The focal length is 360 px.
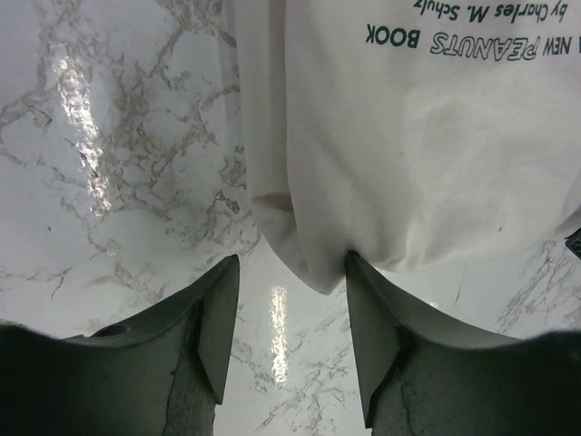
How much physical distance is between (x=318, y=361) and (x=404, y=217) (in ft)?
0.378

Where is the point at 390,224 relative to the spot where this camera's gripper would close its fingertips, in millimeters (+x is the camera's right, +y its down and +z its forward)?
(42, -16, 2)

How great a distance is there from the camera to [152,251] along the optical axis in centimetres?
14.9

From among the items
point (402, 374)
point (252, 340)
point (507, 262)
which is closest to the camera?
point (402, 374)

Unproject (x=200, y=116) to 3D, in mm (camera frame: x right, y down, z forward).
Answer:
(-35, -38, 130)

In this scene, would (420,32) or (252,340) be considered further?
(252,340)

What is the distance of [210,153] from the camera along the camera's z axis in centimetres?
13.8

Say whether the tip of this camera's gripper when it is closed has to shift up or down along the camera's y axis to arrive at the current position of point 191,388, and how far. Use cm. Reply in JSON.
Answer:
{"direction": "down", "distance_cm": 2.0}

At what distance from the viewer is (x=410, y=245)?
160 millimetres

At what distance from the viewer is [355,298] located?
0.128m

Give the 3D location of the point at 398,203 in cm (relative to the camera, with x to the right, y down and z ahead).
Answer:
(4.3, -0.7, 14.8)

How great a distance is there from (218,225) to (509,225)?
13.8 centimetres

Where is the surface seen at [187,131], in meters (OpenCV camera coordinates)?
(-0.040, -0.033, 0.131)

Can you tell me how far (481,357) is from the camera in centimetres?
4.3

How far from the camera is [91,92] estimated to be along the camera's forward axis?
0.116m

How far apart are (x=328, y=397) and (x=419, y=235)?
5.65 inches

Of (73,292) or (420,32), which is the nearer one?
(420,32)

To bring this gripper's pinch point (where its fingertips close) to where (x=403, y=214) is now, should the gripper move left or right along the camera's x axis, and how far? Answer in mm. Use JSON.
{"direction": "right", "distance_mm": 48}

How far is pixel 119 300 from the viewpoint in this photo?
6.07 inches

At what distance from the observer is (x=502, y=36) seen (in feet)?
0.413

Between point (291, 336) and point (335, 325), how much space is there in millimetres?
27

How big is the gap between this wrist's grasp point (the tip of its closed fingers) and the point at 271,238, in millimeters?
14

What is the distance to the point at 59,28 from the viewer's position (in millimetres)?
106

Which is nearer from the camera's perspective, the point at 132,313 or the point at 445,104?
the point at 445,104

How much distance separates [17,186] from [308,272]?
0.112 m

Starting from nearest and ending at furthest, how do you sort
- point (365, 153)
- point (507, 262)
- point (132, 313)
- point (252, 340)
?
point (365, 153) → point (132, 313) → point (252, 340) → point (507, 262)

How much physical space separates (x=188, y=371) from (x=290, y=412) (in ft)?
0.602
